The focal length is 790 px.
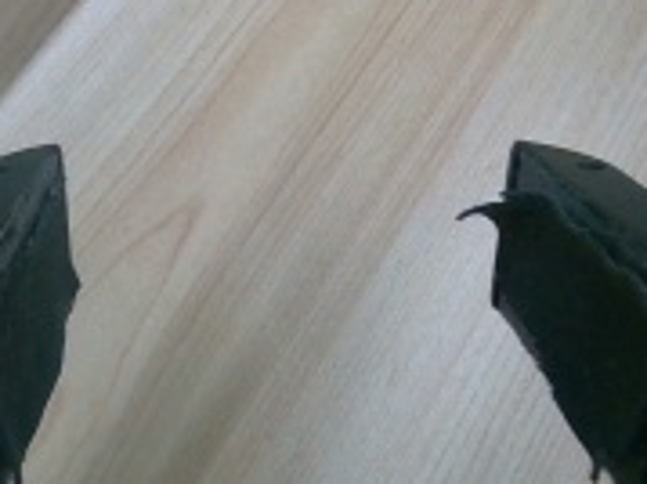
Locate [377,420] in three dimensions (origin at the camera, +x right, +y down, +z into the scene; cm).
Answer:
(1.1, 3.8, 17.1)

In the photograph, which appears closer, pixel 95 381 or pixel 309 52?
pixel 95 381

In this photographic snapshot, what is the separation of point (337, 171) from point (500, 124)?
0.140 feet

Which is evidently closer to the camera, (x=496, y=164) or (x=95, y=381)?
(x=95, y=381)

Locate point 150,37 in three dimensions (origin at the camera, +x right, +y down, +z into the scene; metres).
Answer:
(-0.041, -0.048, 0.180)

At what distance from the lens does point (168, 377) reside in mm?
163

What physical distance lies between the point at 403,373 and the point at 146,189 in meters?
0.069

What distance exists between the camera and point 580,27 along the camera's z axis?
8.13 inches

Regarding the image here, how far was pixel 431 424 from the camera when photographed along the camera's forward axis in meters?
0.174

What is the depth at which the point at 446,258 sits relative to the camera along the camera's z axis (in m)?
0.183

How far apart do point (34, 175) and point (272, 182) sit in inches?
3.42

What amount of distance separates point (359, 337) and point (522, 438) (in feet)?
0.135

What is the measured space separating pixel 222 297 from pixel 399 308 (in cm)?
3.9

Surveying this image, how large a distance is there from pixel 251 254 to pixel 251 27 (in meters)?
0.056

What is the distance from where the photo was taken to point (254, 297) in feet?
0.562

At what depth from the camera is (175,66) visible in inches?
7.07

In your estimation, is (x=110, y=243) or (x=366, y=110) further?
(x=366, y=110)

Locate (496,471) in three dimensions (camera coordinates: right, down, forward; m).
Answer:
(0.036, 0.049, 0.174)

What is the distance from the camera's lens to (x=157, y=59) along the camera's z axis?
17.9 centimetres

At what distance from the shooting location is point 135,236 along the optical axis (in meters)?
0.168

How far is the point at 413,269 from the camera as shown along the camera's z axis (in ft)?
0.594
